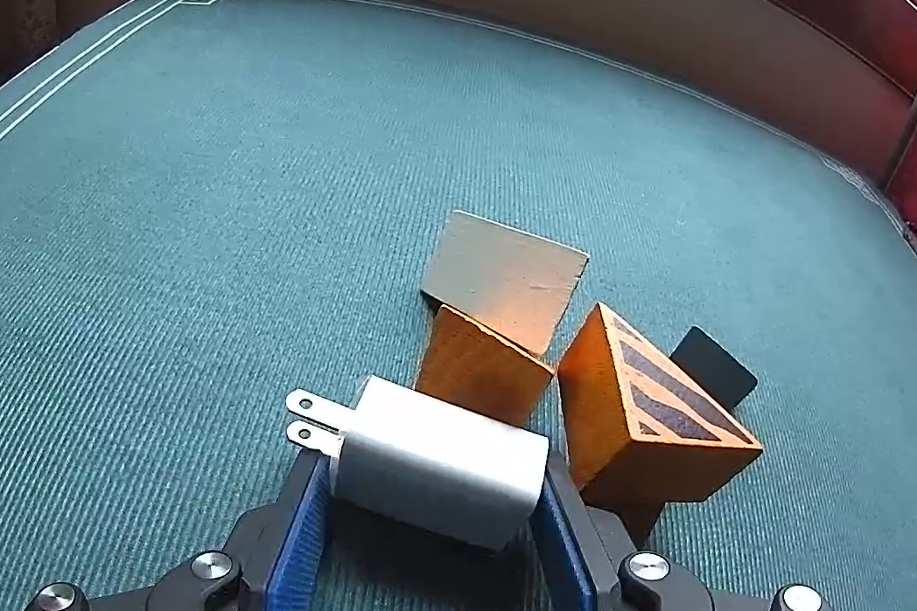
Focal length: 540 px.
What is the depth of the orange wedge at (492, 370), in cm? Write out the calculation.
Real size ~ 3.0 cm
Edge pixels: (426, 346), (543, 390)
Size in pixels = sqrt((543 - 426)**2 + (390 - 346)**2) = 125 px
Distance from the camera = focal length * real size / size in pixels = 540 * 3.0 / 125 = 13.0 cm
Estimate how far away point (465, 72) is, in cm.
32.1
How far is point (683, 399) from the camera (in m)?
0.114
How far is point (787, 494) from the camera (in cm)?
15.3
